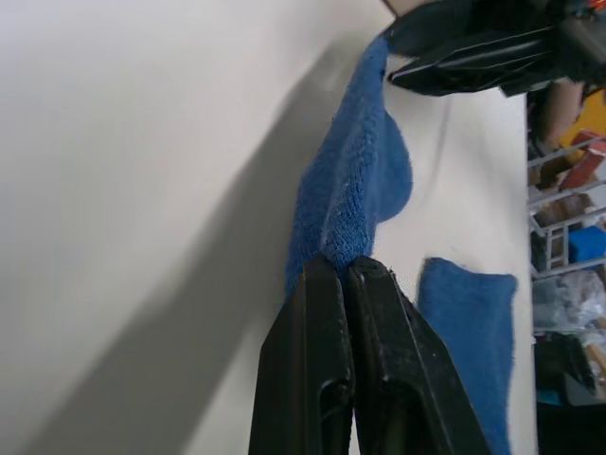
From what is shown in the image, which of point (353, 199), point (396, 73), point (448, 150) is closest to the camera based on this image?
point (353, 199)

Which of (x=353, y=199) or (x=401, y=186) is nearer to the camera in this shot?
(x=353, y=199)

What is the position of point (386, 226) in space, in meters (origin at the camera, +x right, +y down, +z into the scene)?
(0.046, 0.000, 0.206)

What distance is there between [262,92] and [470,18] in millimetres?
112

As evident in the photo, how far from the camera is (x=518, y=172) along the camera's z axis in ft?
1.320

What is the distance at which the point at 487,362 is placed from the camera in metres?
0.207

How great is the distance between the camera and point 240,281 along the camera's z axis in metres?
0.136

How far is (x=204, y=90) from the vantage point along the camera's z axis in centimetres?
16.3

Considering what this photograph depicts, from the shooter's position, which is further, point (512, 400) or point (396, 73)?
point (512, 400)

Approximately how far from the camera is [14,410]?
3.40 inches

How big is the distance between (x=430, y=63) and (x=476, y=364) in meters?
0.157

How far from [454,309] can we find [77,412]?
7.14 inches

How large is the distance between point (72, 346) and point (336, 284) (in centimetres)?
7.4

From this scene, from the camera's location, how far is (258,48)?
0.650 feet

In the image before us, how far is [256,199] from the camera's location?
0.156m

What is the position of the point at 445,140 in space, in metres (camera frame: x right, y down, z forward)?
(0.117, -0.071, 0.305)

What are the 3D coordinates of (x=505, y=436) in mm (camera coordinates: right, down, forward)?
(108, 112, 196)

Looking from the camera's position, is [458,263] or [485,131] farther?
[485,131]

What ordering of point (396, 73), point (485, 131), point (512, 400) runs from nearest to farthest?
point (396, 73) < point (512, 400) < point (485, 131)

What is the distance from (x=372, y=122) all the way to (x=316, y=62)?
0.125 meters

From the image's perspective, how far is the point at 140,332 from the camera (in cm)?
10.9

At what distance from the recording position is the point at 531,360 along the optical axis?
25.6 cm

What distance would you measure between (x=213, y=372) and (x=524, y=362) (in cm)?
22.4
